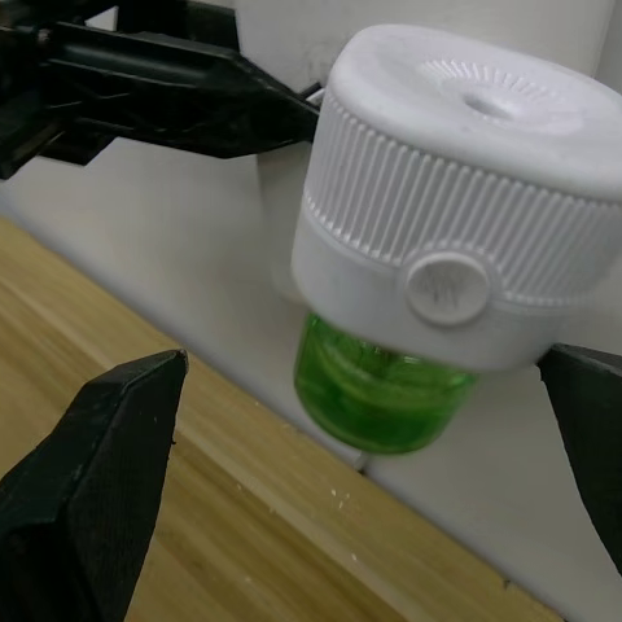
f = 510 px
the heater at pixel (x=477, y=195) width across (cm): 5.0
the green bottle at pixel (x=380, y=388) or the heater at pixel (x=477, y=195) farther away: green bottle
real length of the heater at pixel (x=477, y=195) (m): 0.092
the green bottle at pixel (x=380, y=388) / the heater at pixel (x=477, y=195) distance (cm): 5.5
